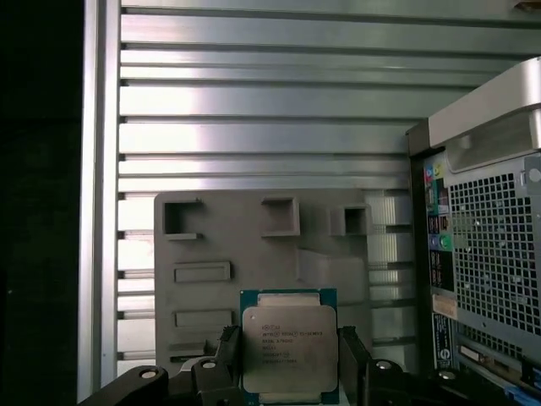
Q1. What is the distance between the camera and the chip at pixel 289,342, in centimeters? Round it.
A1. That's 15 cm.

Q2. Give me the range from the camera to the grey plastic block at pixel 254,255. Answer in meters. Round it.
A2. Roughly 0.34 m.

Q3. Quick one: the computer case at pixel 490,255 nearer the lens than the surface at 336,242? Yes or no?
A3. yes

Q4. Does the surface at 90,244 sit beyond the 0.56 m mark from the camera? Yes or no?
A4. no

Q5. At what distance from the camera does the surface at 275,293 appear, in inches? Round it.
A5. The surface at 275,293 sits about 6 in away.

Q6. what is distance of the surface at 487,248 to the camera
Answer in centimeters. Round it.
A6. I'd estimate 26 cm.

